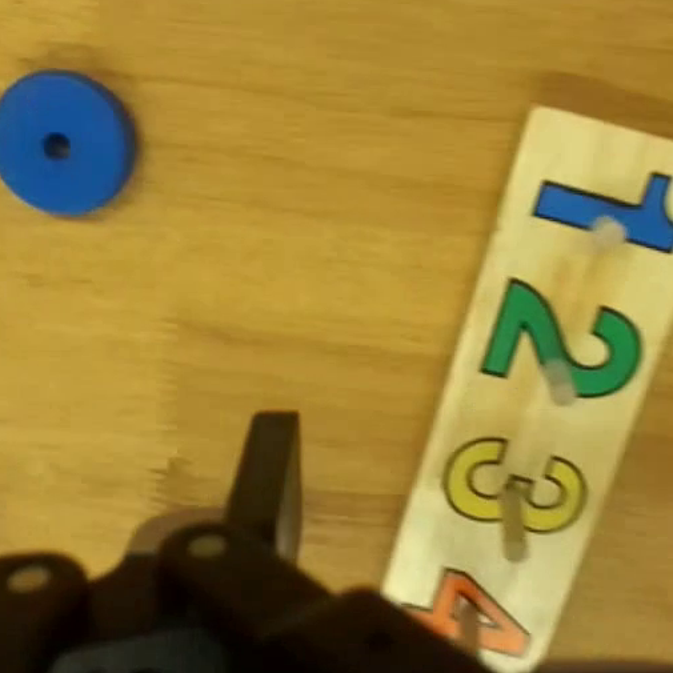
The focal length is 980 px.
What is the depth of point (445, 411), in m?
0.284
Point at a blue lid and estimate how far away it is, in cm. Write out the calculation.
Location: (61, 136)
Edges: (62, 71), (62, 215)
Size in pixels = 215 - 71 = 144 px
Real size ≈ 3.8 cm
Depth = focal length × real size / size in pixels = 980 × 3.8 / 144 = 25.9 cm
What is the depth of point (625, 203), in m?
0.263
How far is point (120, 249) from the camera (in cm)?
27.8
